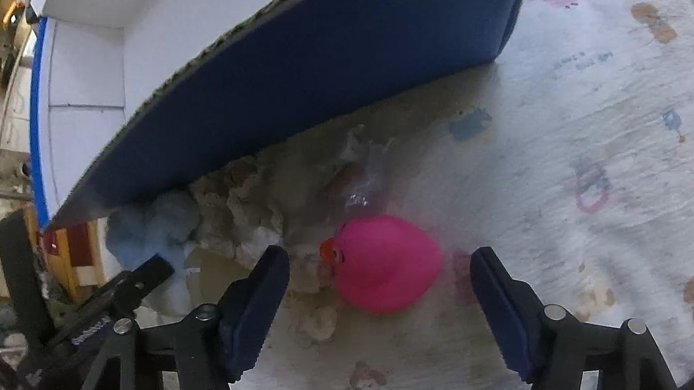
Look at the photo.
Edge to edge, the pink rubber duck spans 4.4 centimeters.
The pink rubber duck has a depth from the camera of 11.2 centimeters.
